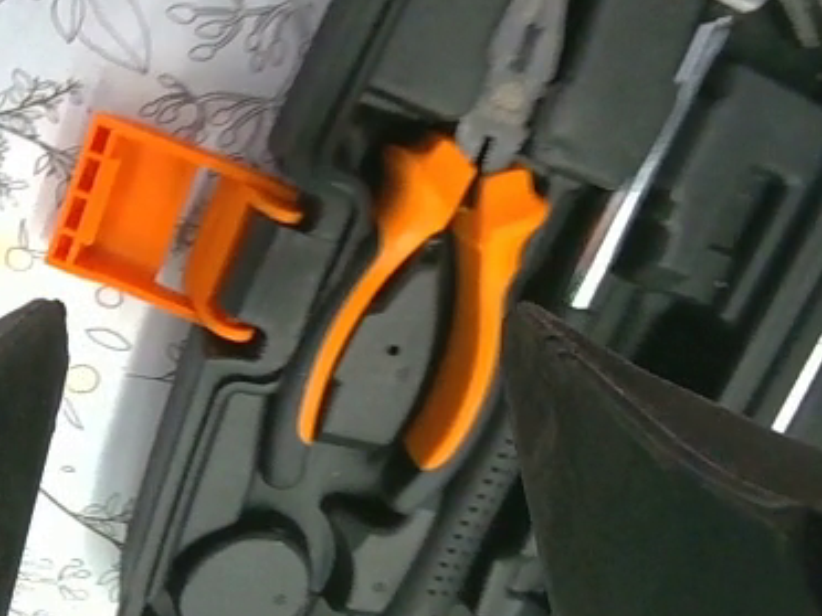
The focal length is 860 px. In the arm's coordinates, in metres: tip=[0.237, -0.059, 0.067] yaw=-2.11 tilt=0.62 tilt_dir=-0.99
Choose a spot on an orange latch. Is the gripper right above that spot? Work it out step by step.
Orange latch: pixel (135, 175)
Where the gripper would land: (237, 256)
Gap right in the picture ≈ -0.017 m
Gap up in the picture ≈ 0.012 m
Picture right, in the arm's axes = (cos(yaw), sin(yaw)) = (cos(-2.11), sin(-2.11)) = (-0.513, -0.858)
Picture up, in the arm's axes = (-sin(yaw), cos(yaw)) = (0.858, -0.513)
Move = gap right × picture right + gap up × picture up = -0.017 × (-0.513, -0.858) + 0.012 × (0.858, -0.513) = (0.019, 0.008) m
Goal = tip + move = (0.237, -0.059) + (0.019, 0.008) = (0.256, -0.051) m
Distance to move = √(0.019² + 0.008²) = 0.021 m
Lined up (within 0.02 m)? 0.021 ≥ 0.02, so no
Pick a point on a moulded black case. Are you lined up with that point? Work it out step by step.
Moulded black case: pixel (279, 579)
Where the gripper would land: (237, 256)
Gap right in the picture ≈ 0.011 m
Gap up in the picture ≈ -0.094 m
Picture right, in the arm's axes = (cos(yaw), sin(yaw)) = (cos(-2.11), sin(-2.11)) = (-0.513, -0.858)
Picture up, in the arm's axes = (-sin(yaw), cos(yaw)) = (0.858, -0.513)
Move = gap right × picture right + gap up × picture up = 0.011 × (-0.513, -0.858) + (-0.094) × (0.858, -0.513) = (-0.086, 0.039) m
Goal = tip + move = (0.237, -0.059) + (-0.086, 0.039) = (0.151, -0.020) m
Distance to move = √((-0.086)² + 0.039²) = 0.094 m
Lined up (within 0.02 m)? 0.094 ≥ 0.02, so no
